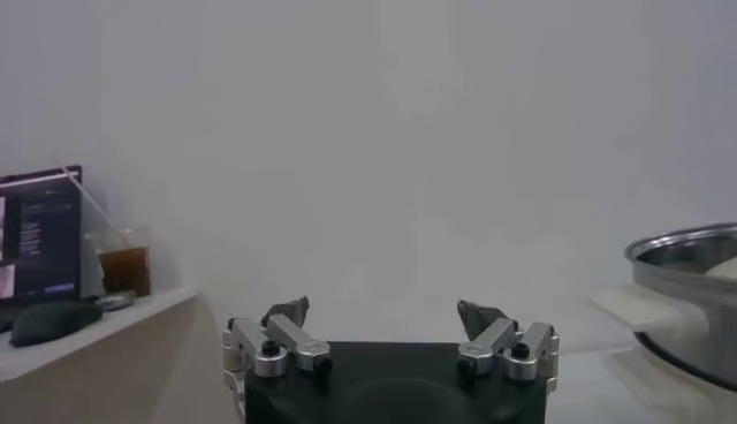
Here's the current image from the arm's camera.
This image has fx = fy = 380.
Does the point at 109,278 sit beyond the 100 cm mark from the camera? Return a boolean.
false
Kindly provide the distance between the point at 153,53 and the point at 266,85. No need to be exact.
Approximately 23 cm.
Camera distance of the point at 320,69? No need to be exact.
The camera is 67 cm from the point at 320,69.
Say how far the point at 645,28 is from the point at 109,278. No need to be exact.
About 98 cm apart.
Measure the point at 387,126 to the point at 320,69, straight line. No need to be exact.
That's roughly 16 cm.
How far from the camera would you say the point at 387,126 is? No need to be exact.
The depth is 67 cm.
